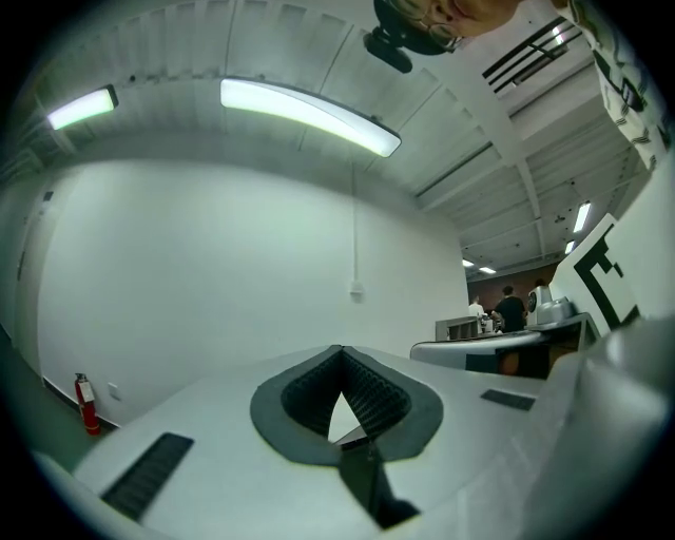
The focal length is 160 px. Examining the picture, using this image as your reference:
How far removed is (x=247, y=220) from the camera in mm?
950

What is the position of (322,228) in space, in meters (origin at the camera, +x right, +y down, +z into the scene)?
(-0.125, -0.309, 1.173)

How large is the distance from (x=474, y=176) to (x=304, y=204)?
5.327 ft

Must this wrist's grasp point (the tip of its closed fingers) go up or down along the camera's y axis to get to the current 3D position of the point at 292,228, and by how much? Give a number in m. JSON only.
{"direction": "up", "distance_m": 0.341}

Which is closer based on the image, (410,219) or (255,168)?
(255,168)

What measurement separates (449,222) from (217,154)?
3.00m

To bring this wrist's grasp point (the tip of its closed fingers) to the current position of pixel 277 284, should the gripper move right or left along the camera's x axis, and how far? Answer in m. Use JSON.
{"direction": "left", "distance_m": 0.386}

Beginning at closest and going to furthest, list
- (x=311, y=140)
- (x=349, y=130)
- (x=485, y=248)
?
(x=349, y=130) → (x=311, y=140) → (x=485, y=248)

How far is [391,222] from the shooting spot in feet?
4.99

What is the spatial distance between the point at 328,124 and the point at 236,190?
759 millimetres

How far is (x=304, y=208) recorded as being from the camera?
1.15 meters

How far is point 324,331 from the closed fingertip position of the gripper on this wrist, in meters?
0.96

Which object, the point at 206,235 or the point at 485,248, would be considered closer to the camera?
the point at 206,235

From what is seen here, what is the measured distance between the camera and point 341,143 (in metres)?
1.24

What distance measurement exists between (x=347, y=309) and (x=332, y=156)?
1.45m

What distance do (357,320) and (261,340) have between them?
0.65 meters

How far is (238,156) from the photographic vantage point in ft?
3.31

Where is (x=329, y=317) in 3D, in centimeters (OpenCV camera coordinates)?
(-6.1, 32.8, 103.6)

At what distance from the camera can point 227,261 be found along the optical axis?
848mm

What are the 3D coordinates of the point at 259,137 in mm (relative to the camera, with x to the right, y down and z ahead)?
(-720, -1205, 1119)

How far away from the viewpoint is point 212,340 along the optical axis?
0.71 meters

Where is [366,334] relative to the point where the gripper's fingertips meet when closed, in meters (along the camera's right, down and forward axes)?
(0.197, 0.435, 1.007)

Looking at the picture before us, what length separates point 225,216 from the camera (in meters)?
0.89

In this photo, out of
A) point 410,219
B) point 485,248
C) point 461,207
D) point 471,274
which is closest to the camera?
point 410,219

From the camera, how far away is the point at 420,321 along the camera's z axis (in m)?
1.38

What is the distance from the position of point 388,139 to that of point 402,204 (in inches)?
37.36
